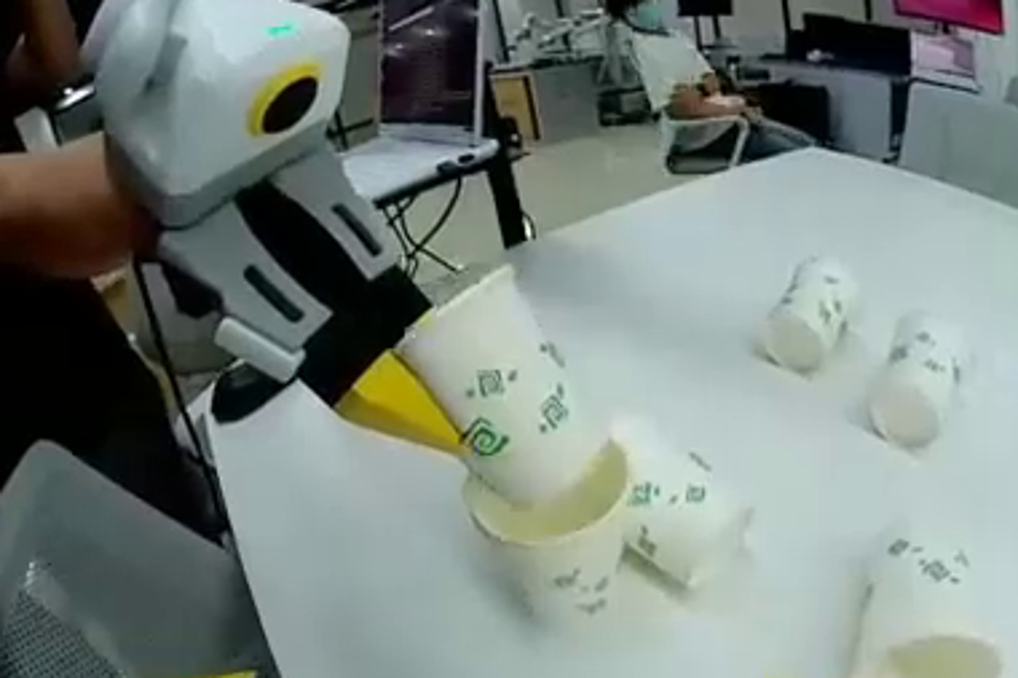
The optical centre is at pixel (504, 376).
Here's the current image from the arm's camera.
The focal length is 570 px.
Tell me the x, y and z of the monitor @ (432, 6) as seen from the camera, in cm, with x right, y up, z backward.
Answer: (-8.4, 49.0, -54.6)
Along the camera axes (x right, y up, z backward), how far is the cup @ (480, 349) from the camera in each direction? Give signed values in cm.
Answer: (-0.8, 2.3, -19.7)
